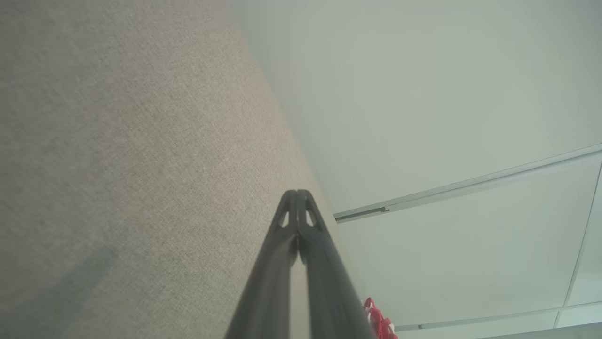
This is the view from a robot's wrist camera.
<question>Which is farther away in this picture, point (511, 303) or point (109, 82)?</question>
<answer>point (511, 303)</answer>
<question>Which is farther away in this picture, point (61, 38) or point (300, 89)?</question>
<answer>point (300, 89)</answer>
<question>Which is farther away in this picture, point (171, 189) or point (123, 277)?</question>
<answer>point (171, 189)</answer>
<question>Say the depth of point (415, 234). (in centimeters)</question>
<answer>97.3 centimetres</answer>
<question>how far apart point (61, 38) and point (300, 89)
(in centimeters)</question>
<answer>63.4 centimetres</answer>
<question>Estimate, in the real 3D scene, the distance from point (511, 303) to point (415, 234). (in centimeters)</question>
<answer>67.6 centimetres</answer>
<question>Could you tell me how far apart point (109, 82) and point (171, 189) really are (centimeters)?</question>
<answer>8.3 centimetres</answer>
